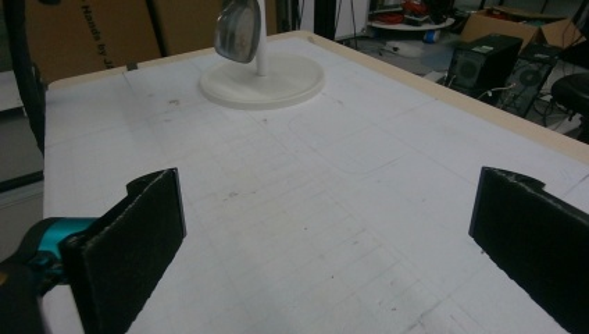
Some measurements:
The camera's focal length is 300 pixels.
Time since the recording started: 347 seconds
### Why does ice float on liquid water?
Ice floats because it is less dense than liquid water.

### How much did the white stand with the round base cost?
The photo doesn't show what the stand cost, so I can't tell.

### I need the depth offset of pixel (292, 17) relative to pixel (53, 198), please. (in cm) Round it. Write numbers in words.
One hundred seventy-six centimetres

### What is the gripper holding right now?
Nothing

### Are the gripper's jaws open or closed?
They are open

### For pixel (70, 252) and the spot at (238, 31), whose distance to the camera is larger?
The spot at (238, 31)

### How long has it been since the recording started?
347 seconds

